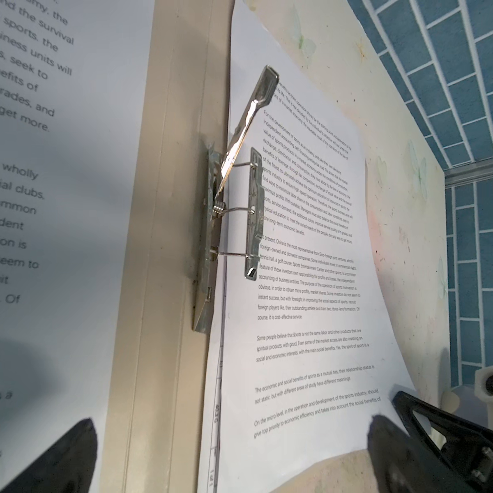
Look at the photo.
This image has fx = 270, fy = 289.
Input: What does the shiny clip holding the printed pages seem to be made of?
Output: It seems to be made of metal.
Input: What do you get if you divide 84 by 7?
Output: Dividing 84 by 7 gives 12.
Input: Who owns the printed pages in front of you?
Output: I can't tell from the photo who owns the printed pages.
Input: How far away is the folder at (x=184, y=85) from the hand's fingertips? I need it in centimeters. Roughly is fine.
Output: 16 centimeters
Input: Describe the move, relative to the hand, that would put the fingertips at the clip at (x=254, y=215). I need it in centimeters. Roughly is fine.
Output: right: 1 centimeter, up: 4 centimeters and forward: 9 centimeters
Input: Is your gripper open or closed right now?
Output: My gripper looks open, with its two dark fingers held well apart.
